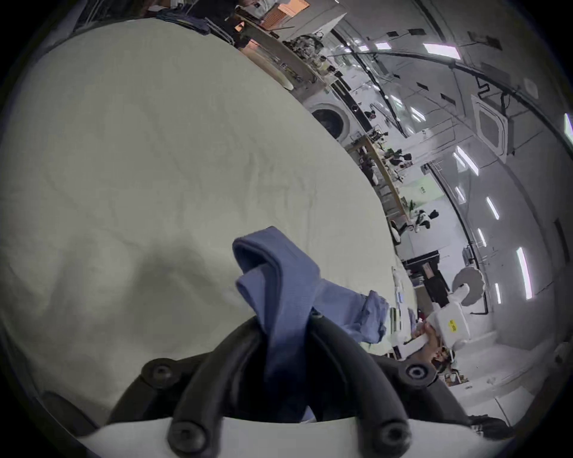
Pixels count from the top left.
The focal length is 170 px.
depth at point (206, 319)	16 centimeters
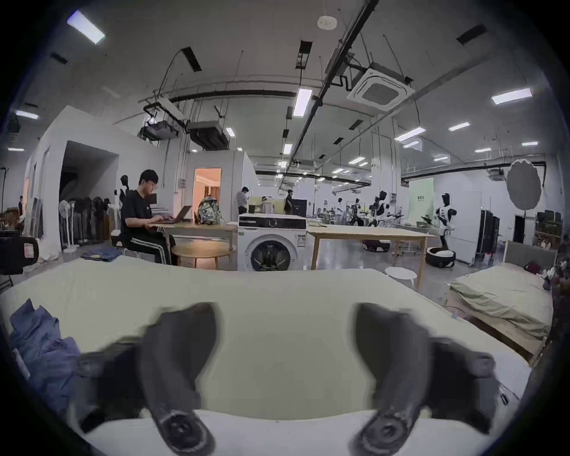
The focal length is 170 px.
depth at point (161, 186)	499 centimeters
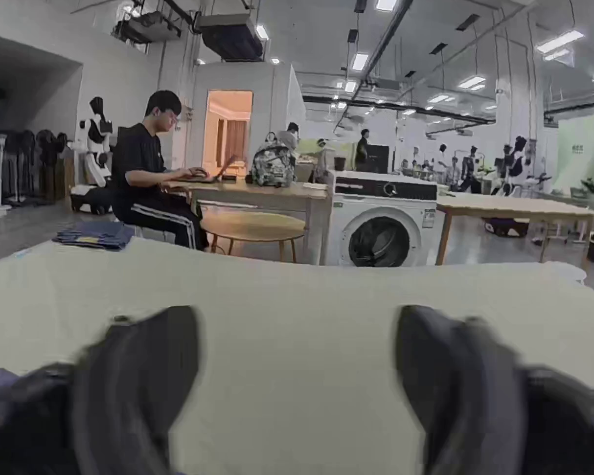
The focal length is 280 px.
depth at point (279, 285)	81 centimeters
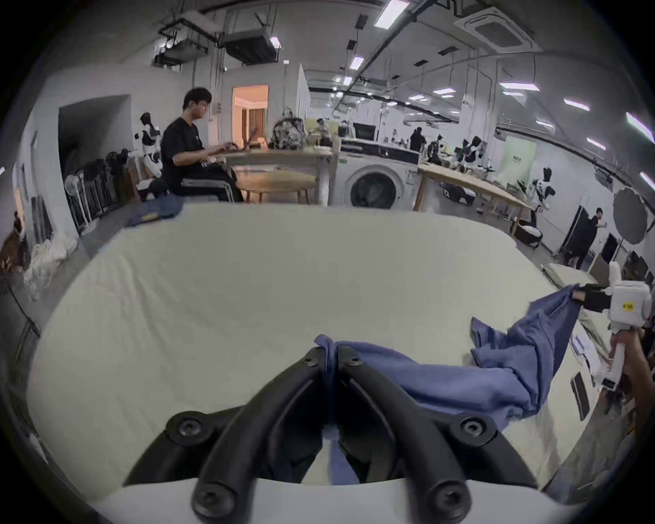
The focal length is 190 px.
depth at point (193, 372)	24 centimeters
